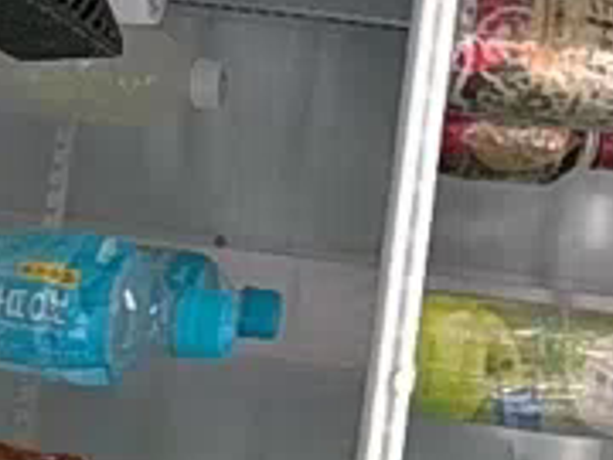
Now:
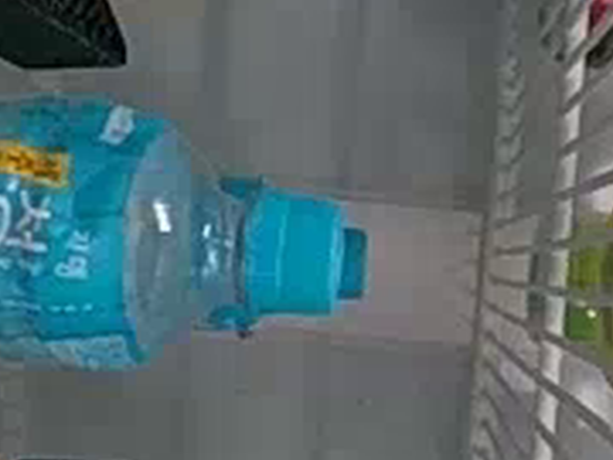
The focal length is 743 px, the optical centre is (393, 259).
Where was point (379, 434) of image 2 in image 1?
[306, 436]
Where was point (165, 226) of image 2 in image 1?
[131, 305]
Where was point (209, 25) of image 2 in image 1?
[188, 116]
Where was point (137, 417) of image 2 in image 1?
[121, 416]
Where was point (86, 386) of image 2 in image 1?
[82, 390]
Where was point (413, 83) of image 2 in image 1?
[343, 167]
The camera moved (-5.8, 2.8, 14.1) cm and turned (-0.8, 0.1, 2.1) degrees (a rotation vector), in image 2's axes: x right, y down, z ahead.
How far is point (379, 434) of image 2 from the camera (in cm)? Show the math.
Same point in image 1: (306, 436)
Lens distortion: small
Corrected for the turn = (306, 436) rotated by (0.8, -0.1, -2.1) degrees = (311, 428)
Shift in x = 311 - 379 = -68 px
Pixels from centre = 311 - 393 = -82 px
Depth = (focal length * move right - pixels from centre * move ahead) / shift = (743 * (-5.8) - (-82) * 14.1) / (-68) = (-4309.4 - (-1156.2)) / (-68) = -3153.2 / (-68) = 46.4 cm
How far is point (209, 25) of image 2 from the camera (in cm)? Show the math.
Same point in image 1: (188, 116)
Lens distortion: small
Corrected for the turn = (188, 116) rotated by (0.8, -0.1, -2.1) degrees = (181, 113)
Shift in y = 113 - 25 = 88 px
Pixels from centre = 113 - 259 = -146 px
Depth = (focal length * move down - pixels from centre * move ahead) / shift = (743 * 2.8 - (-146) * 14.1) / 88 = (2080.4 - (-2058.6)) / 88 = 4139 / 88 = 47.0 cm
